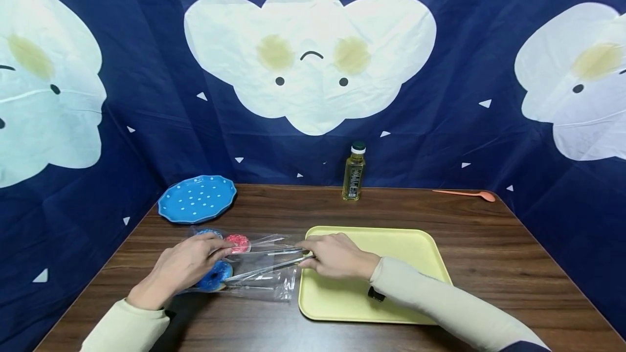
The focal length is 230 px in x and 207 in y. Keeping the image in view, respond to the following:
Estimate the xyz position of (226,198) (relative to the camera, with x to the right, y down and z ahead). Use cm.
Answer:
(-26.6, 7.3, 64.7)

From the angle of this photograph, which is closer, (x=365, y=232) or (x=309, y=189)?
(x=365, y=232)

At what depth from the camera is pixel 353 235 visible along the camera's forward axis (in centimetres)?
55.3

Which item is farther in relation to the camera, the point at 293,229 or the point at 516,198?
the point at 516,198

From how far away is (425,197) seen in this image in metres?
0.693

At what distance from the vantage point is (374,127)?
0.569m

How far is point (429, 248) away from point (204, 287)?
48.4cm

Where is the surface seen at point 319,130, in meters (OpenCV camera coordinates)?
(-0.004, -0.121, 0.562)

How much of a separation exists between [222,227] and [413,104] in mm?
559

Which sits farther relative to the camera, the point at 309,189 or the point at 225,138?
the point at 309,189

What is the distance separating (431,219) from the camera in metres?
0.626

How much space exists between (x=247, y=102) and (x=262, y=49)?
0.403 feet

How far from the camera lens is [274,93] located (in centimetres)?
50.3

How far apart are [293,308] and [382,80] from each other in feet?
1.730

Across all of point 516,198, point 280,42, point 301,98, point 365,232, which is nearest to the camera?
point 280,42

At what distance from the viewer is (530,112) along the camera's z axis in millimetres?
539

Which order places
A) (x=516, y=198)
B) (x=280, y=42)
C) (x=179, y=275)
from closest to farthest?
(x=179, y=275)
(x=280, y=42)
(x=516, y=198)

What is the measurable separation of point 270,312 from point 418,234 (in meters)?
0.380

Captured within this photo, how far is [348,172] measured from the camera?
0.613 m

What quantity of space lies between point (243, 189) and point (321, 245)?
1.307 feet

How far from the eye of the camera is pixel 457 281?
1.602ft

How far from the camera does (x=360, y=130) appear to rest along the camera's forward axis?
57.4 cm

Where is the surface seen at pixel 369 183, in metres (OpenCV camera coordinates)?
(0.155, 0.029, 0.736)
